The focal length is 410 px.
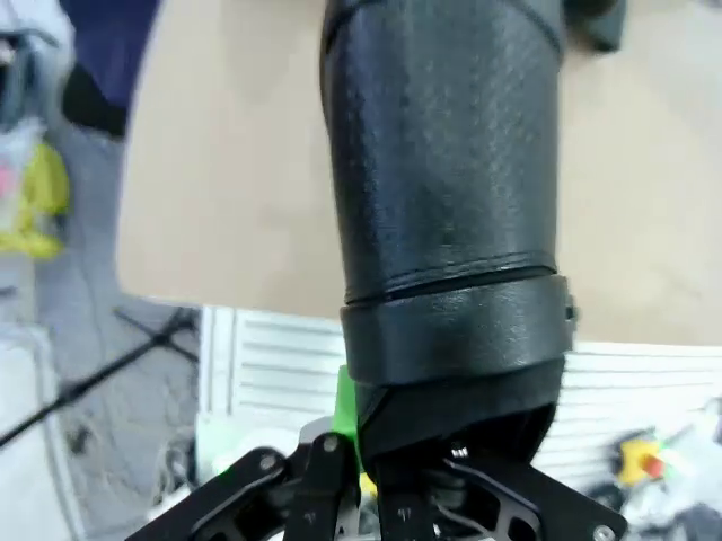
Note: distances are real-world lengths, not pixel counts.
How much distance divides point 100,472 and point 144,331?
2.280 feet

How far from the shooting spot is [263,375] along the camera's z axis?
1.820ft

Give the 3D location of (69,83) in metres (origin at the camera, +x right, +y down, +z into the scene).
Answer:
(-0.751, -0.494, 0.772)

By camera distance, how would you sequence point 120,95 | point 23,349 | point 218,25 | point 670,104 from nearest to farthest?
point 218,25, point 670,104, point 120,95, point 23,349

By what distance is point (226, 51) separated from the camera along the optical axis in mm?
377

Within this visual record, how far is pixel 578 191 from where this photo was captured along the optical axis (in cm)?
42.4

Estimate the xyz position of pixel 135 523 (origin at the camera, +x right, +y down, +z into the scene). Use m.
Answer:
(-0.982, 1.065, 1.351)

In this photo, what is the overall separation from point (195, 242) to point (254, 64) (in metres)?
0.20

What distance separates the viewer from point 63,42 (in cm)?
107.8

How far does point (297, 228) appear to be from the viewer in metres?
0.40

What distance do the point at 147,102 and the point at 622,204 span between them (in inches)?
22.24

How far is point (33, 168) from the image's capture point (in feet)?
3.36

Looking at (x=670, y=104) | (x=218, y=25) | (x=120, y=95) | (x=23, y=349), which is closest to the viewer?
(x=218, y=25)

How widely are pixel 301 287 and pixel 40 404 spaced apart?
1488mm

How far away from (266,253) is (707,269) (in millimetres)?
613

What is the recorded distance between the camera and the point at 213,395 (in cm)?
55.1

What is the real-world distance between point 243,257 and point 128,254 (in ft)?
0.43

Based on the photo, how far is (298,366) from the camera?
0.56m

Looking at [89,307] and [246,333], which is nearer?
[246,333]

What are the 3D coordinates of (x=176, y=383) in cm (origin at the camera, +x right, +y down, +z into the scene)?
(-65.8, 37.6, 131.2)

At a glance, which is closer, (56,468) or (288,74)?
(288,74)

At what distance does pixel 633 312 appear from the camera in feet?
1.48

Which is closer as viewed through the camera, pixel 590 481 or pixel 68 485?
pixel 590 481
